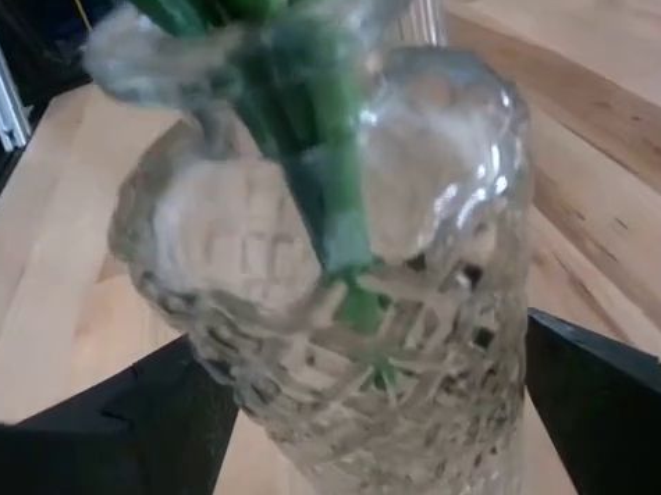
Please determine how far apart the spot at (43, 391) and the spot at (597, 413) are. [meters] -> 0.212
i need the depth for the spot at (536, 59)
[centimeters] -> 27.7
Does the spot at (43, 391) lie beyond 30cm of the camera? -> no
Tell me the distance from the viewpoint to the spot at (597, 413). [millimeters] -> 75
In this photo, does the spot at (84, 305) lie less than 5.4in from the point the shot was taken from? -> no
